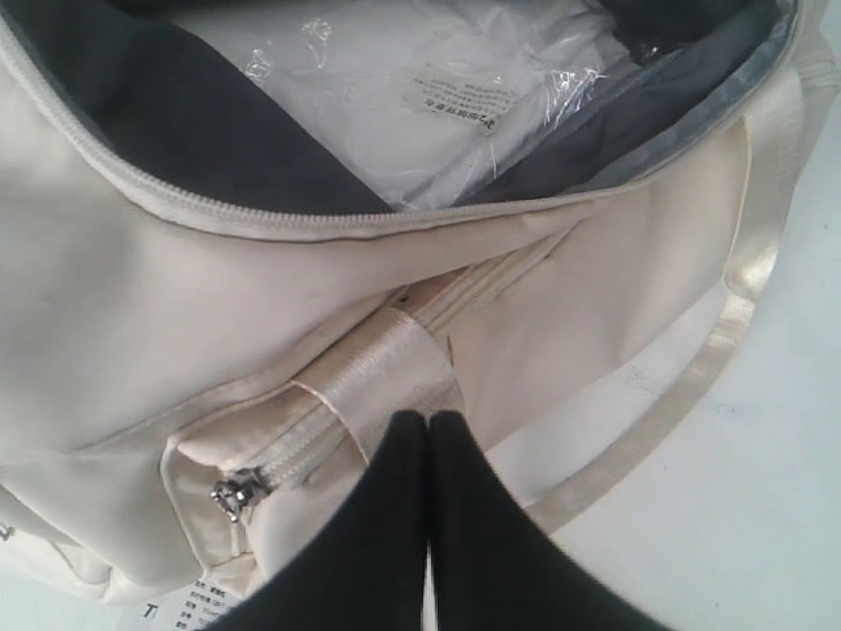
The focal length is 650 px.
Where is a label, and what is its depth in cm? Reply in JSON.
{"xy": [475, 101], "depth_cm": 37.2}
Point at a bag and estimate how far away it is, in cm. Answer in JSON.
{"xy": [226, 309], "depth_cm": 16.6}
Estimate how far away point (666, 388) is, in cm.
34.9
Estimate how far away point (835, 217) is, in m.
0.414
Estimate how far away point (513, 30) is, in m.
0.393
